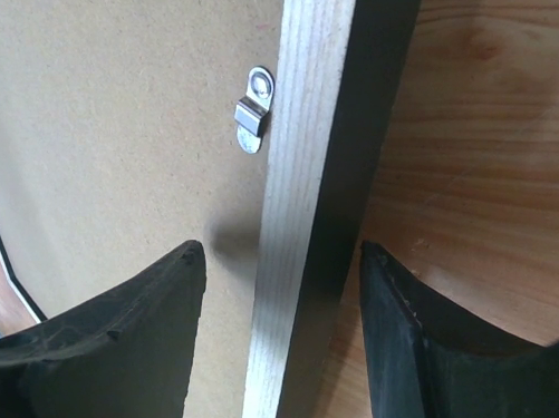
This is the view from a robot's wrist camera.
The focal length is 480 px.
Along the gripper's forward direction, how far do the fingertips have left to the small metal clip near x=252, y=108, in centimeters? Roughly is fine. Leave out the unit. 3
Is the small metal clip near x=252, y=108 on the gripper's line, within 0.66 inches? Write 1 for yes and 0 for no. 0
